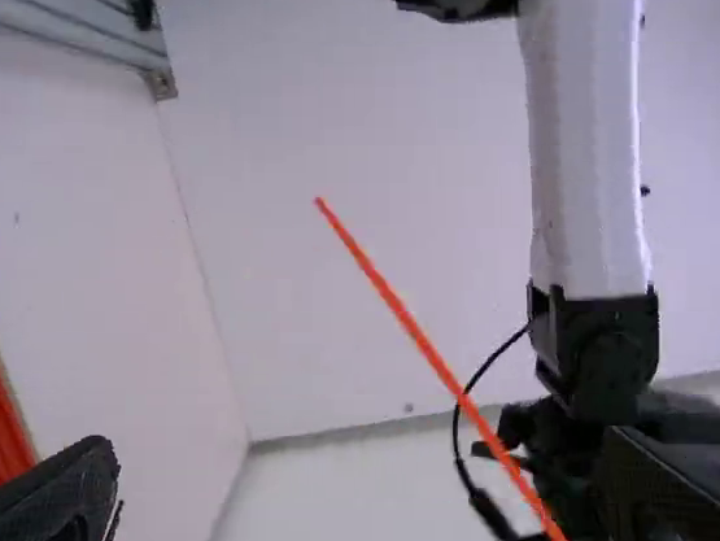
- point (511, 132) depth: 78.5 centimeters
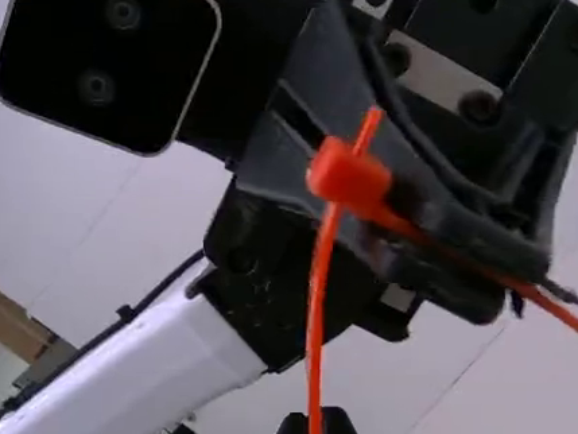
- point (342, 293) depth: 15.4 centimeters
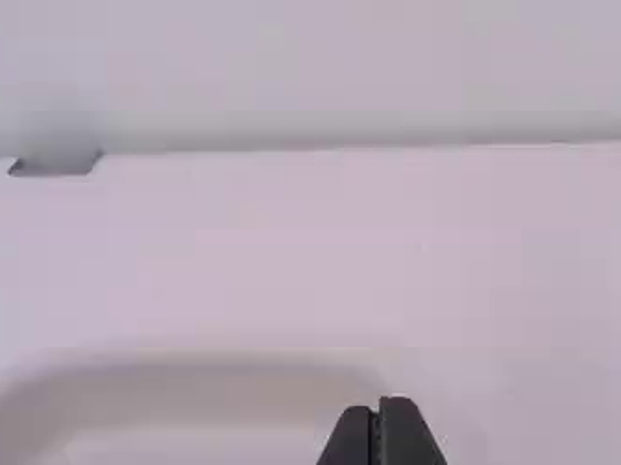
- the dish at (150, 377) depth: 34.5 centimeters
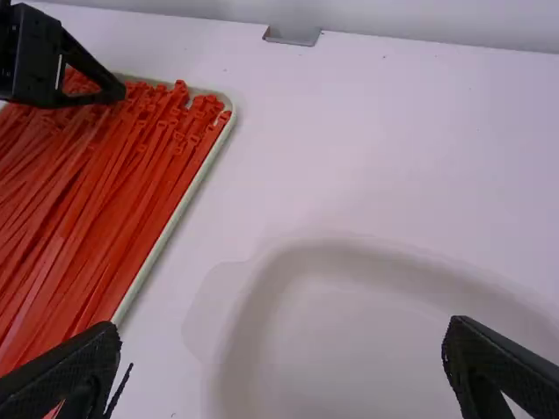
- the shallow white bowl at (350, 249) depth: 22.1 centimeters
